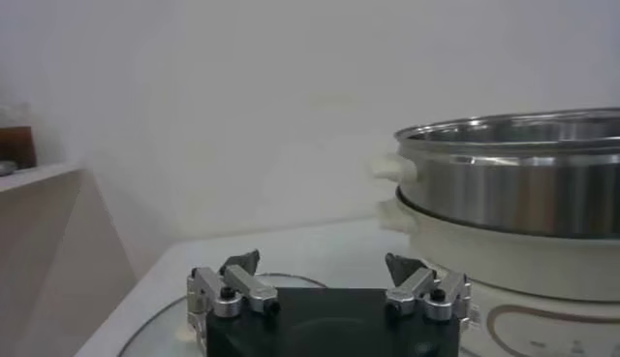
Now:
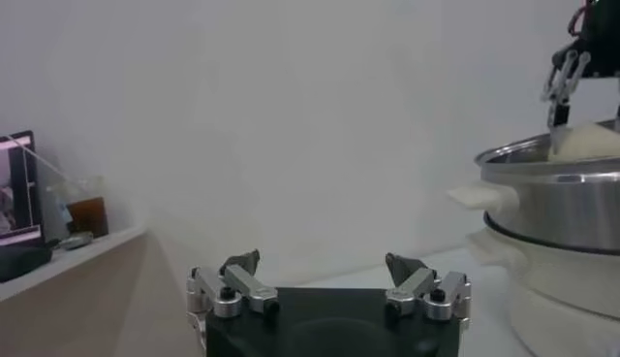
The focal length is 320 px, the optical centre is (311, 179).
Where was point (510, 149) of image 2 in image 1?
[431, 129]
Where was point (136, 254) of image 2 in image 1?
[68, 190]
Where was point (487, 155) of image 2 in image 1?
[408, 132]
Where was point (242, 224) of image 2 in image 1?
[183, 172]
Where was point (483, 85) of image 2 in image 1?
[432, 65]
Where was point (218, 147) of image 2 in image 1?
[162, 90]
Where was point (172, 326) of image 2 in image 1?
[105, 264]
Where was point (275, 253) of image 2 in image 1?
[214, 203]
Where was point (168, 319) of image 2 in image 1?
[100, 257]
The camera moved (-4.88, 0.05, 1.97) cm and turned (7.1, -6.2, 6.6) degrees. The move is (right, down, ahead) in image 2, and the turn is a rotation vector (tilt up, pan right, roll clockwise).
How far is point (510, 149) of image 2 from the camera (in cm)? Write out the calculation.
Same point in image 1: (431, 129)
Lens distortion: small
With the camera's turn undone = (431, 129) rotated by (-7.1, 6.2, -6.6) degrees = (466, 152)
Disparity in x = 466 - 510 = -44 px
Pixels from centre = 466 - 311 = 155 px
Depth = (focal length * move right - pixels from centre * move ahead) / disparity = (320 * (-4.88) - 155 * 1.97) / (-44) = (-1561.6 - 305.35) / (-44) = -1866.95 / (-44) = 42.4 cm
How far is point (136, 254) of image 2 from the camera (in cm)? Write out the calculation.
Same point in image 1: (68, 190)
Lens distortion: small
With the camera's turn undone = (68, 190) rotated by (-7.1, 6.2, -6.6) degrees = (120, 252)
Disparity in x = 120 - 136 = -16 px
Pixels from centre = 120 - 311 = -191 px
Depth = (focal length * move right - pixels from centre * move ahead) / disparity = (320 * (-4.88) - (-191) * 1.97) / (-16) = (-1561.6 - (-376.27)) / (-16) = -1185.33 / (-16) = 74.1 cm
